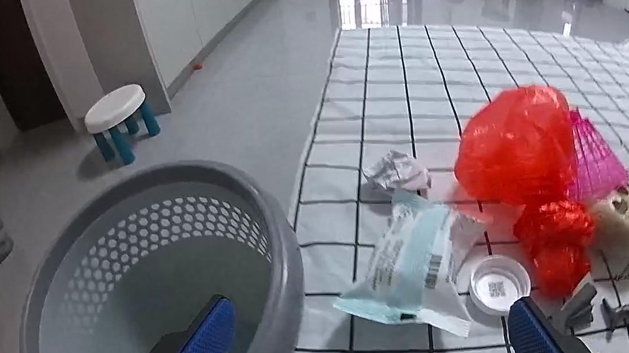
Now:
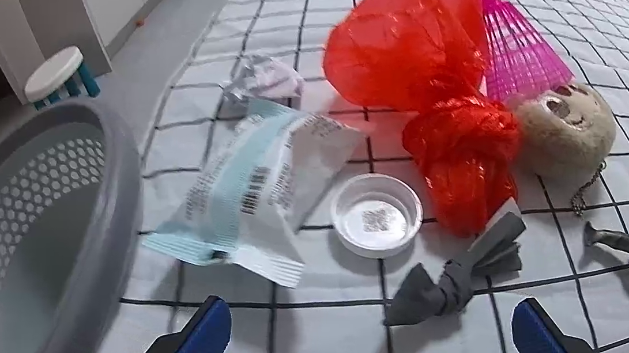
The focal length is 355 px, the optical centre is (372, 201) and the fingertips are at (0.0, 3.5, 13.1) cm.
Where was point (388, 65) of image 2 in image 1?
[504, 173]
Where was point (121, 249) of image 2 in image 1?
[297, 308]
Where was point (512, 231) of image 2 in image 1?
[589, 295]
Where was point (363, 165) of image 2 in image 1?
[483, 246]
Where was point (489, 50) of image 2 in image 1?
[575, 162]
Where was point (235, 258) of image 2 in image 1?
[423, 319]
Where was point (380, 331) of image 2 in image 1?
out of view
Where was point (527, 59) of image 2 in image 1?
[600, 168]
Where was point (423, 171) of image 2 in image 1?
[531, 254]
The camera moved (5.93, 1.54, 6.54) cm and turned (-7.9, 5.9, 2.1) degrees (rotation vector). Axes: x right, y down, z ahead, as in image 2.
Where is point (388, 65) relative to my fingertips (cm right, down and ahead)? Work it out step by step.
In image 1: (504, 173)
Lens distortion: too large to triangulate
Depth by eye ≈ 16.3 cm
Right of the camera ≈ 0.7 cm
Down from the camera ≈ -6.6 cm
Offset = (right, down, depth) − fingertips = (0.7, -6.6, 16.3) − (0.0, 3.5, 13.1) = (0.7, -10.1, 3.2) cm
If I closed now, would that point be between the fingertips? no
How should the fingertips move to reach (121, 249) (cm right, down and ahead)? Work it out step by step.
In image 1: (297, 308)
Lens distortion: too large to triangulate
Depth by eye ≈ 14.4 cm
Right of the camera ≈ -12.6 cm
Down from the camera ≈ 2.4 cm
Offset = (right, down, depth) − fingertips = (-12.6, 2.4, 14.4) − (0.0, 3.5, 13.1) = (-12.6, -1.1, 1.3) cm
If I closed now, would that point be between the fingertips? no
